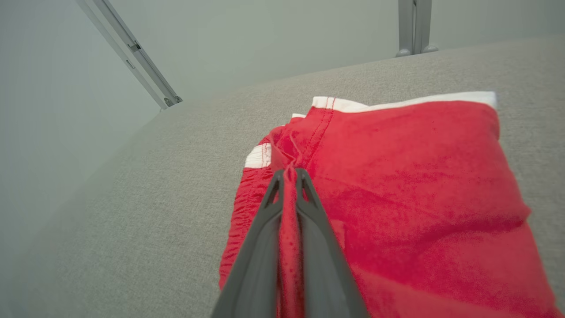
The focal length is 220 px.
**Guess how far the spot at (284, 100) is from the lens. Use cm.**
About 33.6 cm.

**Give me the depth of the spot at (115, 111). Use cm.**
About 80.7 cm.

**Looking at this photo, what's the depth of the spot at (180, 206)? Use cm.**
About 24.3 cm.

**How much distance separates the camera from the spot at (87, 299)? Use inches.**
About 8.4 in.

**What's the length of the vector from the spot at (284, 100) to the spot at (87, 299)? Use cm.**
About 33.6 cm.

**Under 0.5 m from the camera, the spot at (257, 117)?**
Yes.

